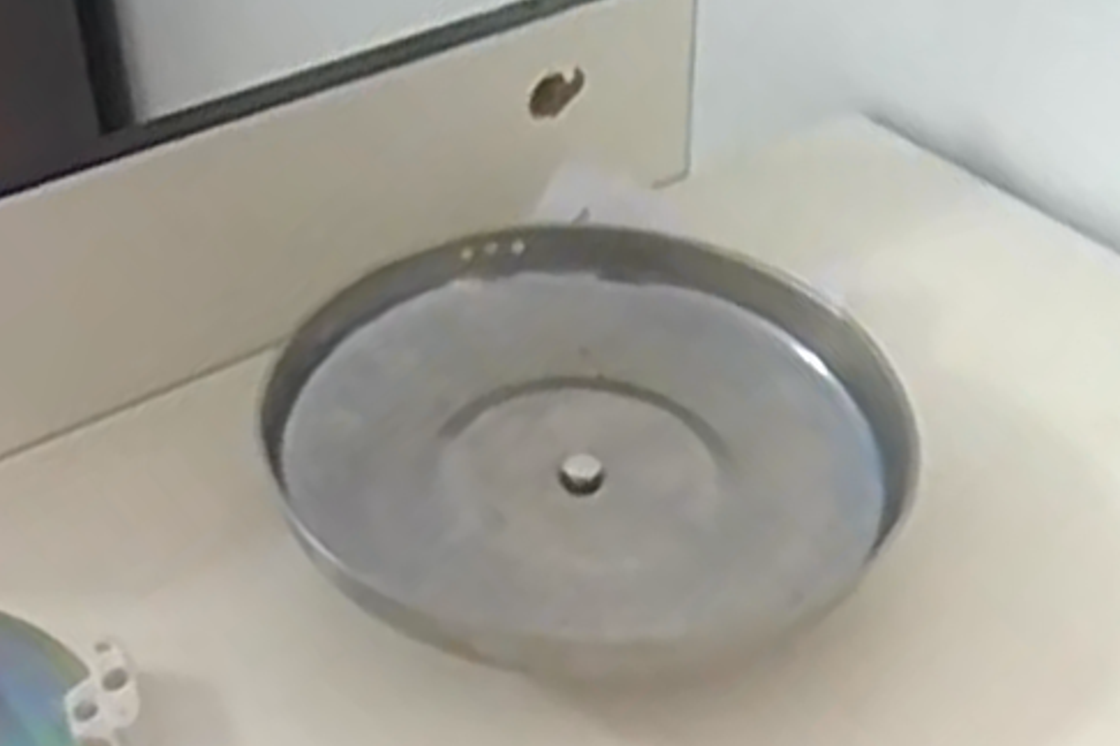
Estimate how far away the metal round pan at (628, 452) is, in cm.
50.9
